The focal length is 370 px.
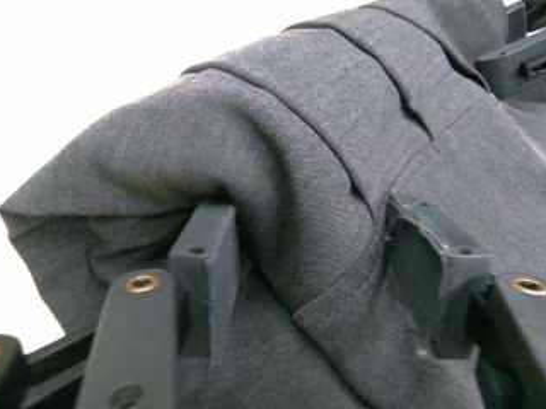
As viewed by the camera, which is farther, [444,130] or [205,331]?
[444,130]

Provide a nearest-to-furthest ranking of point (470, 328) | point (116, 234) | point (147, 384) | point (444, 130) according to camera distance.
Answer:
point (147, 384) → point (470, 328) → point (116, 234) → point (444, 130)

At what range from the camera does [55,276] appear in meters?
0.105

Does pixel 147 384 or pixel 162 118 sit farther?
pixel 162 118

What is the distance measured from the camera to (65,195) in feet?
0.309

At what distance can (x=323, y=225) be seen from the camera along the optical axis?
0.335 feet

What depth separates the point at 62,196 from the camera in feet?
0.309

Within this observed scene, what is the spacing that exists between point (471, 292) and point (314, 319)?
4.6 centimetres

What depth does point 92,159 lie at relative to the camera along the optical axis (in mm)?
92

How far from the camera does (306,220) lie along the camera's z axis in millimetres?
101

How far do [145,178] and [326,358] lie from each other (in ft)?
0.228

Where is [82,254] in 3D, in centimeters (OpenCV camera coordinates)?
(-5.4, 1.4, 10.6)

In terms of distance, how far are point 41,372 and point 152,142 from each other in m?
0.053

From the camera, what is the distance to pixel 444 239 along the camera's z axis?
0.257 ft

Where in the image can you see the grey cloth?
[331, 128]

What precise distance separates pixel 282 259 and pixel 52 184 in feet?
0.207

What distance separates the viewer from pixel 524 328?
6.2cm

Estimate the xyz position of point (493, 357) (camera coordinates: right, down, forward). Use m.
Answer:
(0.042, 0.029, 0.069)
